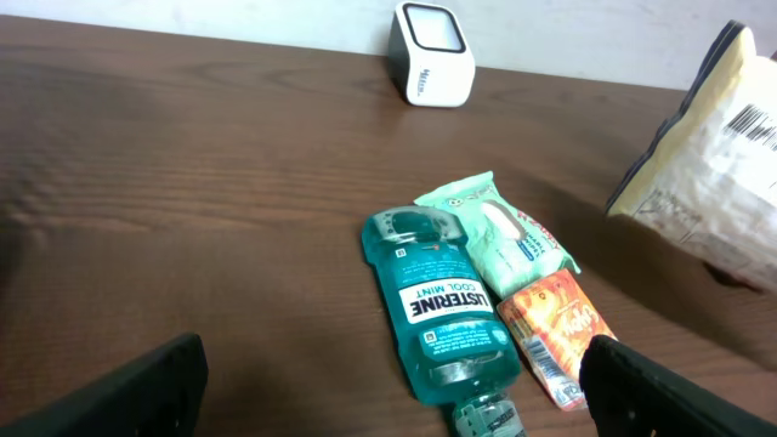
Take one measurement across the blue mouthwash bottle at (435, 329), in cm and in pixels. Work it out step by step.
Physical size ≈ 6.1 cm
Endpoints: (397, 344), (492, 307)
Apparent size = √((492 - 397)² + (344 - 307)²) = 102 px
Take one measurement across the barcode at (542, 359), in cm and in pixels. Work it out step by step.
Physical size ≈ 2.5 cm
Endpoints: (529, 340), (554, 376)
Apparent size = √((554 - 529)² + (376 - 340)²) = 44 px
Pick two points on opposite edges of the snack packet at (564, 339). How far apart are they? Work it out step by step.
Physical size ≈ 5.2 cm
Endpoints: (530, 364), (599, 316)
Apparent size = √((599 - 530)² + (364 - 316)²) = 84 px
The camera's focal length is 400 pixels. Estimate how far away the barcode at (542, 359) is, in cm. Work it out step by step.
Depth = focal length · physical size / apparent size = 400 · 2.5 / 44 = 22.7 cm
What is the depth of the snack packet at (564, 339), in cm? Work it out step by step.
Depth = focal length · physical size / apparent size = 400 · 5.2 / 84 = 24.8 cm
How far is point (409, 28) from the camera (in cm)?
47.3
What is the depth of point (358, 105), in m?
0.463
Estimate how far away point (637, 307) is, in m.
0.318
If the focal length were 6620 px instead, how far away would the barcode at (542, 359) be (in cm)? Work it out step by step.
Depth = focal length · physical size / apparent size = 6620 · 2.5 / 44 = 376.1 cm
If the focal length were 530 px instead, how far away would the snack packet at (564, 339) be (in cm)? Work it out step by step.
Depth = focal length · physical size / apparent size = 530 · 5.2 / 84 = 32.8 cm
